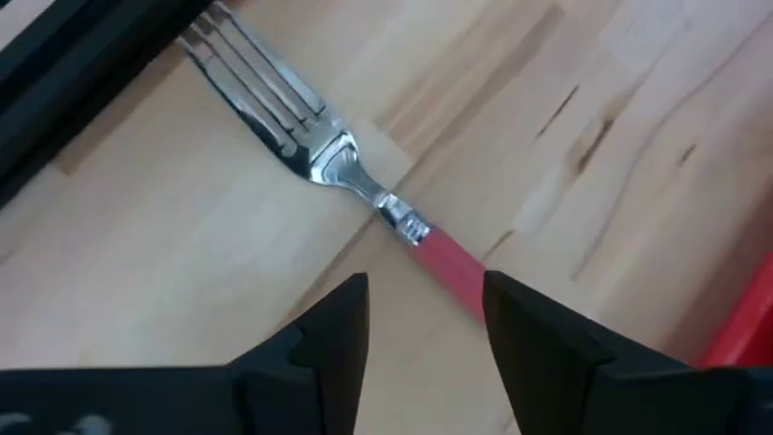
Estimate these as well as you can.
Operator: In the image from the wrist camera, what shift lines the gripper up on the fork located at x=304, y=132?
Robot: Left by 4.0 cm; up by 3.8 cm.
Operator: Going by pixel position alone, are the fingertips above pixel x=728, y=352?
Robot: Yes.
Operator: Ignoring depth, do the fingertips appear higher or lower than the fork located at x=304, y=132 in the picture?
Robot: Lower.
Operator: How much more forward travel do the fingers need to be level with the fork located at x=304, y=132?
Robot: 4.2 cm.
